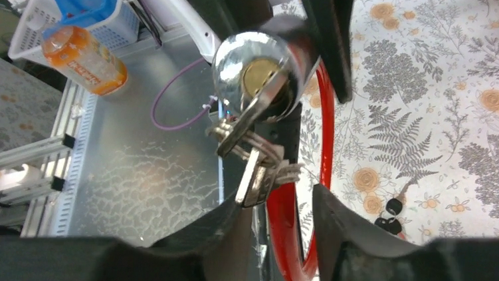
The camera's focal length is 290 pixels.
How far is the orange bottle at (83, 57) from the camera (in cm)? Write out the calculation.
Physical span ≈ 10.4 cm
Endpoints: (67, 77), (98, 41)
Apparent span = √((98 − 67)² + (77 − 41)²) = 48 px
Depth = focal length × physical span / apparent span = 290 × 10.4 / 48 = 62.8 cm
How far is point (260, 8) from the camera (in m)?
0.11
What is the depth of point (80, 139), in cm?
67.3
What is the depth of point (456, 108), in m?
0.46
